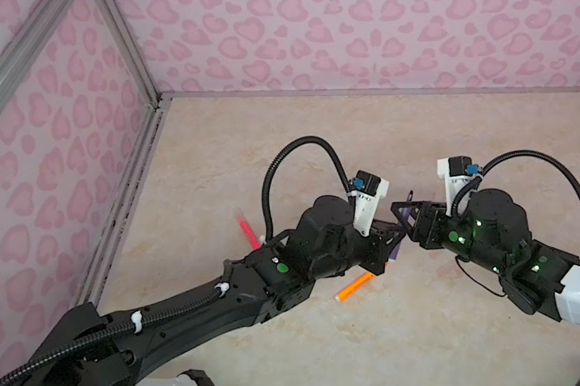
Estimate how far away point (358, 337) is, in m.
0.844
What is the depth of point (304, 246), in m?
0.608
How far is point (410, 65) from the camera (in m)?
1.211
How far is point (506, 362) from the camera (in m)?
0.821
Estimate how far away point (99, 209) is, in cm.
103.7
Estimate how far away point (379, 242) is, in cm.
67.9
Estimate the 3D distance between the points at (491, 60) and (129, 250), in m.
0.950
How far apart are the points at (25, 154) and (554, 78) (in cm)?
120.3
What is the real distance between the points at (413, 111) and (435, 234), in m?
0.542
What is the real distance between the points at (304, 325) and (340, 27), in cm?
66.3
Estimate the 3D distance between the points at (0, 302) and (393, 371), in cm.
65.5
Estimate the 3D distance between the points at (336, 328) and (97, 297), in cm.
47.3
